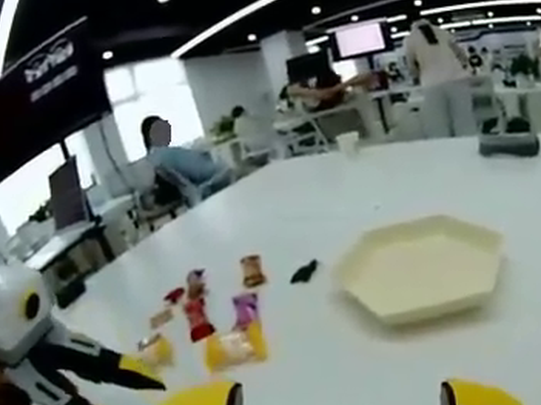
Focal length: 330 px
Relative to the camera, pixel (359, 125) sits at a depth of 2.26m.
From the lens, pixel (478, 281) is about 0.30m away.
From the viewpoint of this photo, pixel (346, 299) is 0.38m away.
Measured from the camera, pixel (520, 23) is 4.04m away.
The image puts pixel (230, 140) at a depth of 3.99m.
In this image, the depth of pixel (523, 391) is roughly 0.16m.
